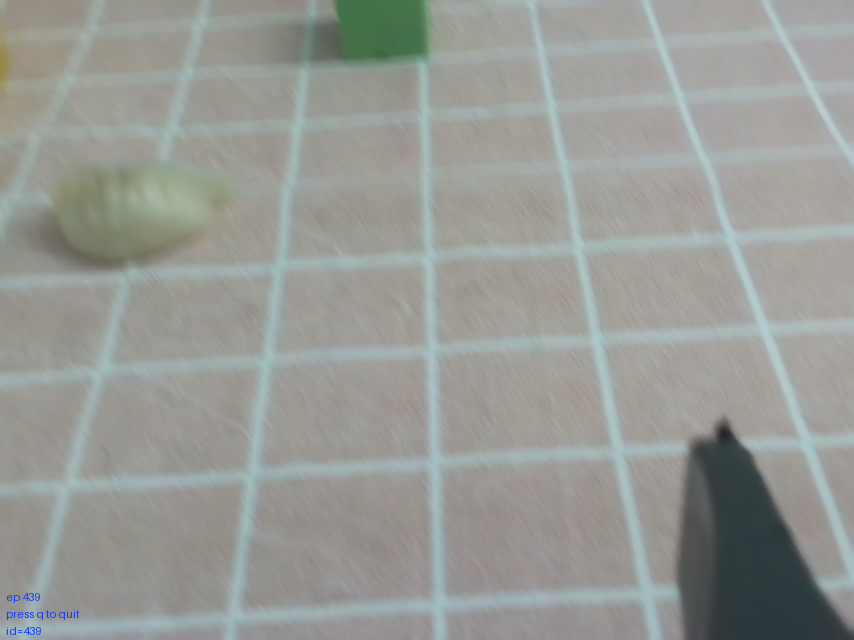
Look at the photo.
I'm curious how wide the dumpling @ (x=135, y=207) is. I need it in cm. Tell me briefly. A gripper closing on the dumpling @ (x=135, y=207) needs an opening of about 3.2 centimeters.
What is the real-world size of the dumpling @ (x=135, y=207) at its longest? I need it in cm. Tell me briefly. Taking its longest dimension, the dumpling @ (x=135, y=207) measures about 5.4 centimeters.
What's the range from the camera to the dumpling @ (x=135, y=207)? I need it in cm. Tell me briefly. Seen from the camera, the dumpling @ (x=135, y=207) lies at a depth of 32.6 centimeters.
